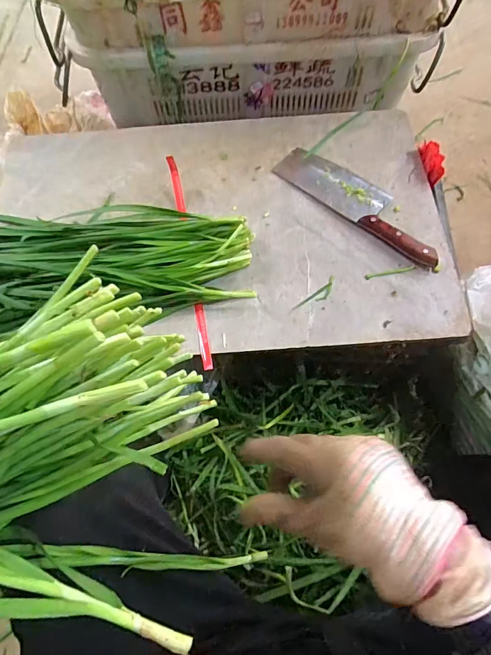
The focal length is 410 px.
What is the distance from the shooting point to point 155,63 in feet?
2.343

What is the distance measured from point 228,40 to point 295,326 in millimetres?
530

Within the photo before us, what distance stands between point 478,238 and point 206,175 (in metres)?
0.722

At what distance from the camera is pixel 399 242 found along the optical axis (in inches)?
22.62

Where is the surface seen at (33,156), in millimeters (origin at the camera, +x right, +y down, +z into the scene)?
(-360, -290, 691)

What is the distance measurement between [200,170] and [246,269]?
7.94 inches

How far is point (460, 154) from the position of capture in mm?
1103

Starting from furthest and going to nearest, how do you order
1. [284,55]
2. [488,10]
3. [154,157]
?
[488,10] > [284,55] > [154,157]

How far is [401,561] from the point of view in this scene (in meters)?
0.239

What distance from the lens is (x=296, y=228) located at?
1.993 feet

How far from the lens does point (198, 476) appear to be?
63.1 cm

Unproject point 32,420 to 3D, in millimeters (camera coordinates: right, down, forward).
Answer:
(-123, 54, 236)

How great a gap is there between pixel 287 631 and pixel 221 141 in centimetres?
67.6

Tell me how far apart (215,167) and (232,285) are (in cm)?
22.5

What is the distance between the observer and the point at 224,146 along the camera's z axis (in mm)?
678

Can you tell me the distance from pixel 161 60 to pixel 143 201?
0.915ft

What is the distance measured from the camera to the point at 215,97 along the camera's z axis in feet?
2.651

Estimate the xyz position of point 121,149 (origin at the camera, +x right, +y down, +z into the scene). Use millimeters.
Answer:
(-207, -297, 680)

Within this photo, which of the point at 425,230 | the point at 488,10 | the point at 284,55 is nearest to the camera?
the point at 425,230

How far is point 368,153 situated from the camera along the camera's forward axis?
2.210ft

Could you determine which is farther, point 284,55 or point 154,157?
point 284,55

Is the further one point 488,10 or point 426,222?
point 488,10
